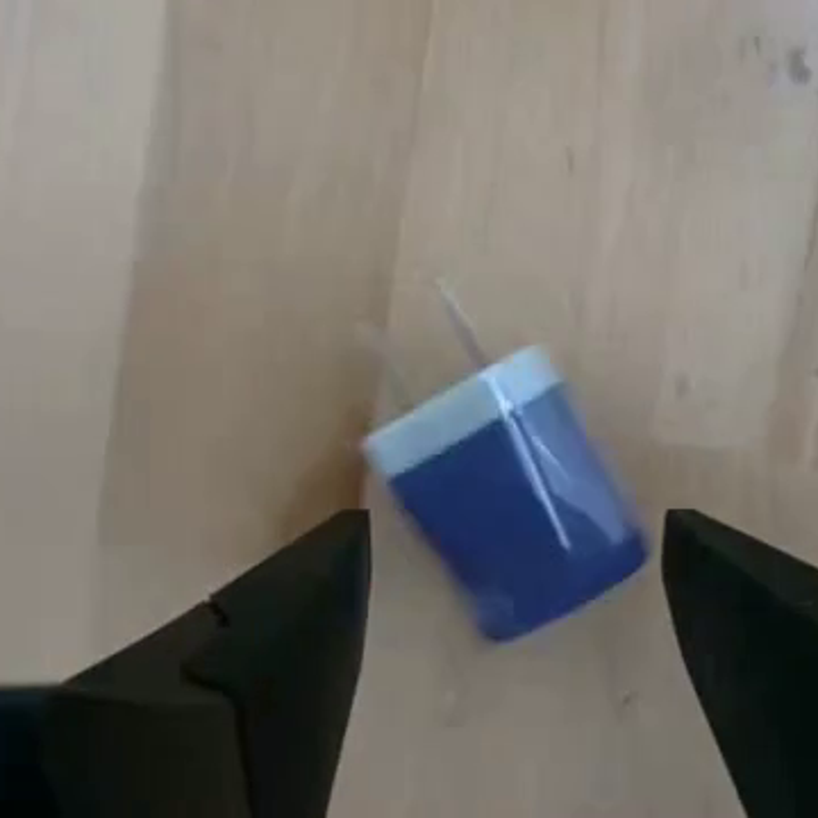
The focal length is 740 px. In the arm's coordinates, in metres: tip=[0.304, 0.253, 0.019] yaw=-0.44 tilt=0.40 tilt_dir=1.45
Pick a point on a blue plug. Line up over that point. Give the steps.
Blue plug: pixel (510, 489)
Spot straight below the gripper: (515, 538)
Offset right in the picture ≈ -0.001 m
Offset up in the picture ≈ 0.009 m
Picture right, in the arm's axes = (cos(yaw), sin(yaw)) = (cos(-0.44), sin(-0.44)) = (0.905, -0.426)
Picture up, in the arm's axes = (-sin(yaw), cos(yaw)) = (0.426, 0.905)
Move = offset right · picture right + offset up · picture up = -0.001 · (0.905, -0.426) + 0.009 · (0.426, 0.905) = (0.003, 0.009) m
Target = tip + move = (0.304, 0.253) + (0.003, 0.009) = (0.307, 0.262) m
Length of the move = √(0.003² + 0.009²) = 0.009 m
Already lined up (within 0.02 m)? 0.009 < 0.02, so yes
